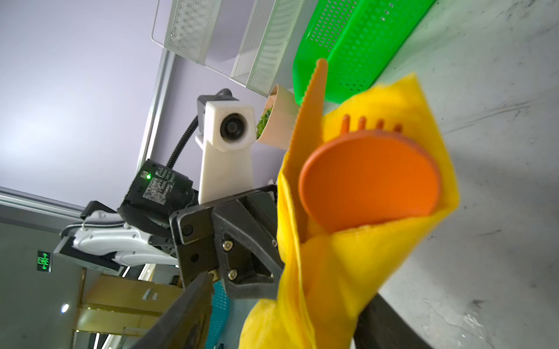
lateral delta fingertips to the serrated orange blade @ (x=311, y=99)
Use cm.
1.5 cm right

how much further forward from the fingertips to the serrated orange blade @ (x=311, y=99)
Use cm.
About 1.7 cm

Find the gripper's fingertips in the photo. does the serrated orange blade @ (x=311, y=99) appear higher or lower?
Higher

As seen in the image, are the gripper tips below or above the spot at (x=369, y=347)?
Above

